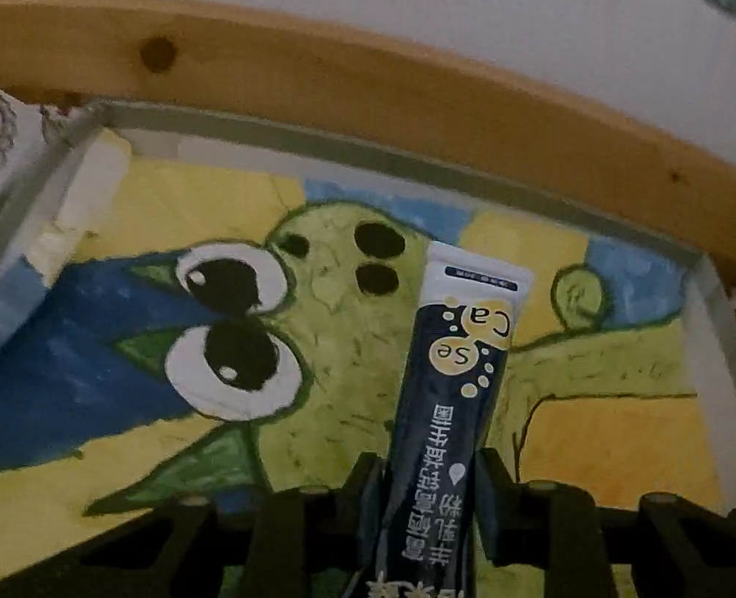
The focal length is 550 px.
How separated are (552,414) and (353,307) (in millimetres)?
101

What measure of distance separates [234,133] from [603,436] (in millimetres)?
229

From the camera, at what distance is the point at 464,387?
0.147 m

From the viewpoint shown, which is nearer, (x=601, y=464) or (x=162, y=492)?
(x=162, y=492)

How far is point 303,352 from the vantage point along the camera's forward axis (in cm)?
22.3

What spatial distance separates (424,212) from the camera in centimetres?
27.6

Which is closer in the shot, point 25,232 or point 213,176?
point 25,232

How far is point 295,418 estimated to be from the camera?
0.671ft

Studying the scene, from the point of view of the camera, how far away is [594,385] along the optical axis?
0.800 ft

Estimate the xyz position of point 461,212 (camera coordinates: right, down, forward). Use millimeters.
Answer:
(48, -45, 278)

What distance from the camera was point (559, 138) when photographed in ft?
0.857

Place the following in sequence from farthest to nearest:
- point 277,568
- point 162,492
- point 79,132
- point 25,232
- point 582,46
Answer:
point 582,46
point 79,132
point 25,232
point 162,492
point 277,568

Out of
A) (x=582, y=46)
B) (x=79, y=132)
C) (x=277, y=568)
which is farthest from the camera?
(x=582, y=46)

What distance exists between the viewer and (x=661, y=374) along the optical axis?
259 mm

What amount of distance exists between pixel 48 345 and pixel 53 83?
0.495 feet

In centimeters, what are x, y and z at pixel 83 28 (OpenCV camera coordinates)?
(-15.2, -14.2, 23.3)

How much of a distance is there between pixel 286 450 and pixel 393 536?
79 millimetres

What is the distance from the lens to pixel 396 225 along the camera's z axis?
0.272 meters

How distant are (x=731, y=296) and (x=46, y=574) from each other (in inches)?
13.98

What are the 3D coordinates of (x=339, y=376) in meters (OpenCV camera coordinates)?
(-0.012, 0.031, 0.220)

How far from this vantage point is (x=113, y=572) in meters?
0.068

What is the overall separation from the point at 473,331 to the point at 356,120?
0.149 m

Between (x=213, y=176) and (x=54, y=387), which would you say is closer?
(x=54, y=387)
